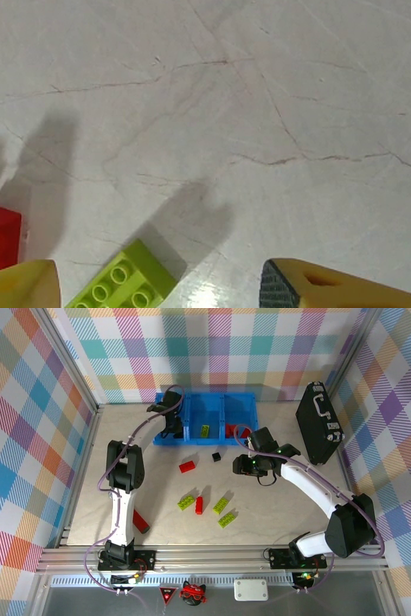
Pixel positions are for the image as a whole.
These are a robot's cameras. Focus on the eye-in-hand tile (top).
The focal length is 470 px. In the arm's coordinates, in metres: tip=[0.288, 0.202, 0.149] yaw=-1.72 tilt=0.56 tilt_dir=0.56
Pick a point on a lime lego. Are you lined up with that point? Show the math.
Lime lego: pixel (114, 298)
Going straight down, the gripper lands at: (268, 171)
Error right in the picture ≈ -0.075 m
Error up in the picture ≈ -0.068 m
Picture right, in the arm's axes = (cos(yaw), sin(yaw)) = (cos(-1.72), sin(-1.72)) = (-0.149, -0.989)
Picture up, in the arm's axes = (-sin(yaw), cos(yaw)) = (0.989, -0.149)
Move = error right × picture right + error up × picture up = -0.075 × (-0.149, -0.989) + (-0.068) × (0.989, -0.149) = (-0.056, 0.084) m
New position = tip + move = (0.288, 0.202) + (-0.056, 0.084) = (0.232, 0.286) m
Length of the move = √((-0.056)² + 0.084²) = 0.101 m
Lined up (within 0.02 m)? 0.101 ≥ 0.02, so no
